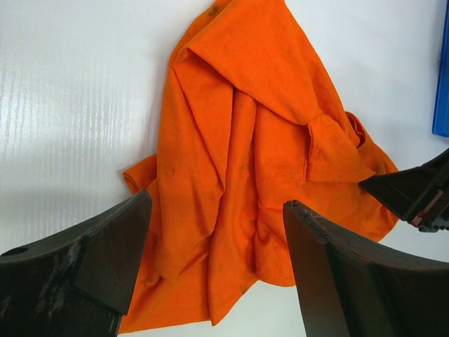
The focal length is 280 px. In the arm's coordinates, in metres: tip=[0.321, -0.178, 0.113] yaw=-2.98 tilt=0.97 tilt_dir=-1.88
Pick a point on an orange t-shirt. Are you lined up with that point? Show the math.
Orange t-shirt: pixel (257, 133)
Where the gripper would land if it went straight down: (172, 194)
Offset right in the picture ~ 0.095 m
Offset up in the picture ~ 0.049 m
Picture right, in the arm's axes = (cos(yaw), sin(yaw)) = (cos(-2.98), sin(-2.98)) = (-0.987, -0.161)
Picture up, in the arm's axes = (-sin(yaw), cos(yaw)) = (0.161, -0.987)
Move = offset right * picture right + offset up * picture up = 0.095 * (-0.987, -0.161) + 0.049 * (0.161, -0.987) = (-0.086, -0.064) m
Target = tip + move = (0.321, -0.178) + (-0.086, -0.064) = (0.235, -0.242) m
Length of the move = sqrt((-0.086)**2 + (-0.064)**2) = 0.107 m
Lined up (within 0.02 m)? 0.107 >= 0.02, so no
